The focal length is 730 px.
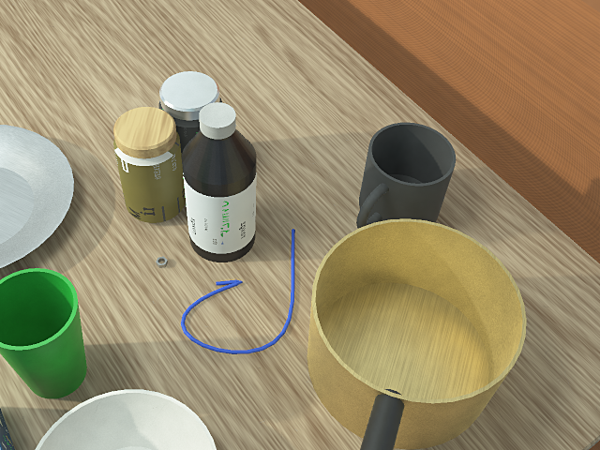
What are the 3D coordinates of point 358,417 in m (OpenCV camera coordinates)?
(0.047, 0.153, 0.580)

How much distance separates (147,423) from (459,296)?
0.298 meters

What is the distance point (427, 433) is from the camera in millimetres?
575

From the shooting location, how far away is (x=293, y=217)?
2.447 ft

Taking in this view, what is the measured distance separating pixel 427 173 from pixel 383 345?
20.4 cm

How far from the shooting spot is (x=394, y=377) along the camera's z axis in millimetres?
637

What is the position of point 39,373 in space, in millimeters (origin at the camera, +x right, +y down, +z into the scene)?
(-200, 114, 562)

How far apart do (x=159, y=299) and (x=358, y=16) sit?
1.973 ft

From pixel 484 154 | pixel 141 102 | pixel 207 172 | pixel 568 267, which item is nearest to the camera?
pixel 207 172

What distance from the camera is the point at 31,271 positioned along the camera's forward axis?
564mm

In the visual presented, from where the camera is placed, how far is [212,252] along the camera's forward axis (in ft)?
2.278

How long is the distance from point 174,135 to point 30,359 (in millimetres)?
236

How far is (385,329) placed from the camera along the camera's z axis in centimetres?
66.6

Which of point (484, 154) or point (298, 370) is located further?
point (484, 154)

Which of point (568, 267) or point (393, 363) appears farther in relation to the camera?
point (568, 267)

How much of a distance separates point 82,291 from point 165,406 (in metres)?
0.161

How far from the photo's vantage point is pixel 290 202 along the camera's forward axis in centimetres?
75.9

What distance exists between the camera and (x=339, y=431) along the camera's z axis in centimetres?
60.8

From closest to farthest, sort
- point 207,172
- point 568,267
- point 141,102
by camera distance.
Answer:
point 207,172 < point 568,267 < point 141,102

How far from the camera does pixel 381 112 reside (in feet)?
2.789

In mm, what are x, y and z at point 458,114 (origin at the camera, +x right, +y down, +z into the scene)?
(217, -151, 1000)

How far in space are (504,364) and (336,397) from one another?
139 mm

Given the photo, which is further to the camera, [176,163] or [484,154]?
[484,154]
